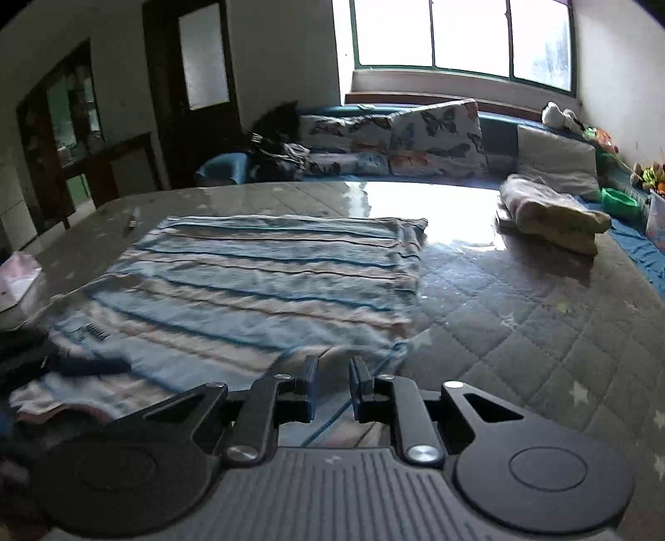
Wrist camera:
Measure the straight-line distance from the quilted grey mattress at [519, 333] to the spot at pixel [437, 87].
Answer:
Close to 258.7 centimeters.
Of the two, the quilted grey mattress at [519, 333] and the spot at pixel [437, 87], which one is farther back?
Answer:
The spot at pixel [437, 87], by depth.
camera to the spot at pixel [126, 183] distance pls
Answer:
About 253.3 centimeters from the camera.
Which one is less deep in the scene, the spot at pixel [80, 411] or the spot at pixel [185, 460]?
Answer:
The spot at pixel [185, 460] is closest.
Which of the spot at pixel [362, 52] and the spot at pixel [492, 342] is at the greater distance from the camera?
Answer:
Probably the spot at pixel [362, 52].
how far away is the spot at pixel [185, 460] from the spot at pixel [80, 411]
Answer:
roughly 22.8 centimeters
